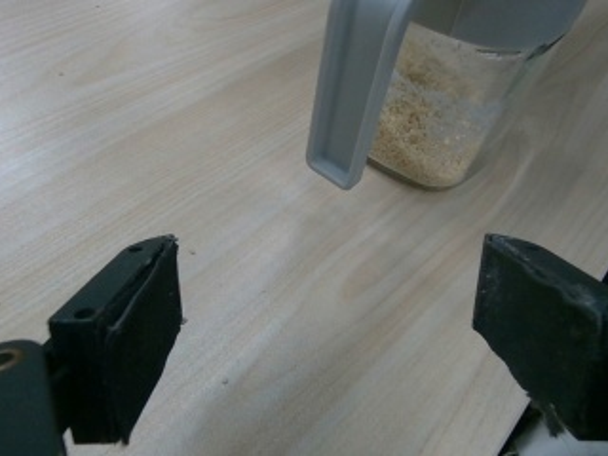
<question>Between the jar at pixel x=455, y=105 and the point at x=116, y=189, how far is it (cm)? No need to be exact.</question>
<answer>They're about 14cm apart.</answer>
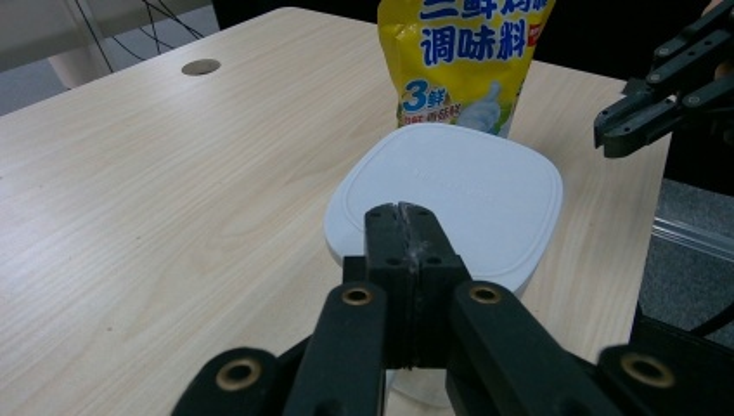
<question>Between the yellow seasoning pouch at pixel x=463, y=59 and the point at x=452, y=155, how far is it (cm)? No need to be exact.</question>
<answer>They're about 10cm apart.</answer>
